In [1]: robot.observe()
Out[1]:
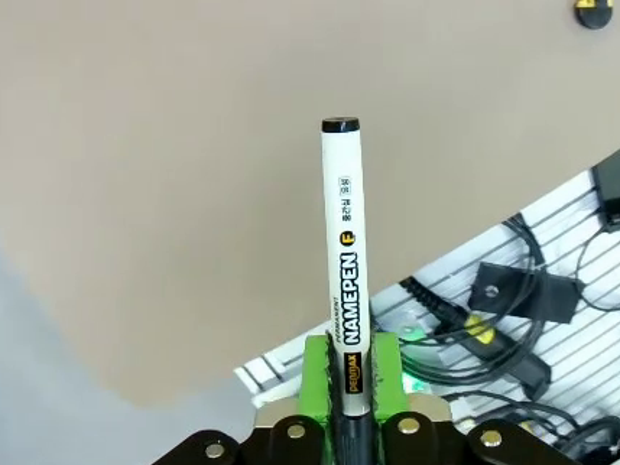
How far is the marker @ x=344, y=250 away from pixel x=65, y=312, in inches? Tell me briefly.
17.0 inches or so.

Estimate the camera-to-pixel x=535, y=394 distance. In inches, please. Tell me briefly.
Close to 24.8 inches.

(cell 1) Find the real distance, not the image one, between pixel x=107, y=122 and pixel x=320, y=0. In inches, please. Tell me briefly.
Estimated: 7.9 inches.

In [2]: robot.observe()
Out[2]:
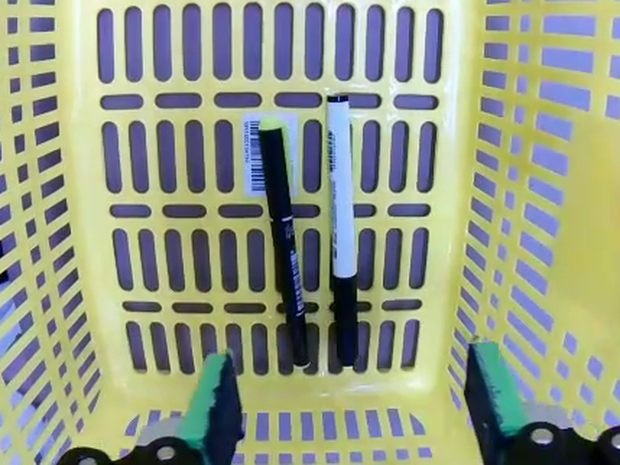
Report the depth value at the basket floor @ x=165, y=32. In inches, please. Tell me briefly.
About 8.6 inches.

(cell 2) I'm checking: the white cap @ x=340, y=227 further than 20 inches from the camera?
no

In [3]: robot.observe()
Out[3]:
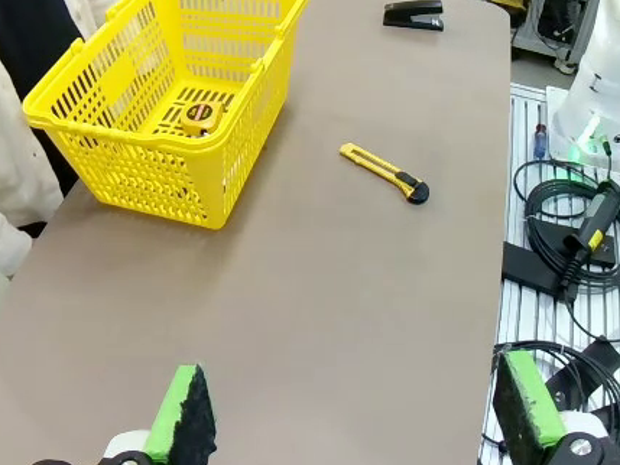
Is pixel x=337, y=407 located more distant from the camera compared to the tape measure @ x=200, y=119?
no

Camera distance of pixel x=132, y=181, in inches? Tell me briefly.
Estimated at 23.3 inches.

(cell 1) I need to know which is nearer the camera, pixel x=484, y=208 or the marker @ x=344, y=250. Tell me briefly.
The marker @ x=344, y=250 is nearer the lens.

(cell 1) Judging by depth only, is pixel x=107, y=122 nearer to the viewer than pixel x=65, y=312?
yes

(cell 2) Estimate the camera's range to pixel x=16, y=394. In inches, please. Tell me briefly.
7.3 inches, roughly.

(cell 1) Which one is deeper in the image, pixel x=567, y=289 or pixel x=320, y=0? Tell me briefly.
Pixel x=567, y=289.

